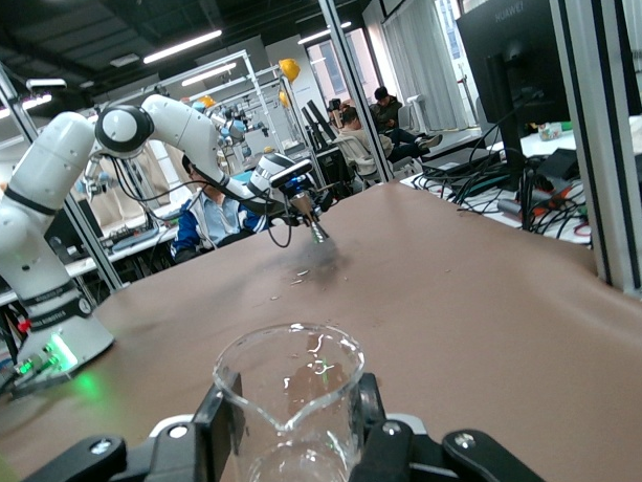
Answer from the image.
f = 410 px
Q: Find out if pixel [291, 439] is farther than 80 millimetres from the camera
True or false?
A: True.
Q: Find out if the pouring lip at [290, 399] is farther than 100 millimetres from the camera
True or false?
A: True.
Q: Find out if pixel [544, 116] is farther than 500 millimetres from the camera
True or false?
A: True.
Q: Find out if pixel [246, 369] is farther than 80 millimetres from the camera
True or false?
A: True.
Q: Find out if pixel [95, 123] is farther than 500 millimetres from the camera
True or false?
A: True.
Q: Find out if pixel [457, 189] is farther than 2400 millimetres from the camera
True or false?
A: False.
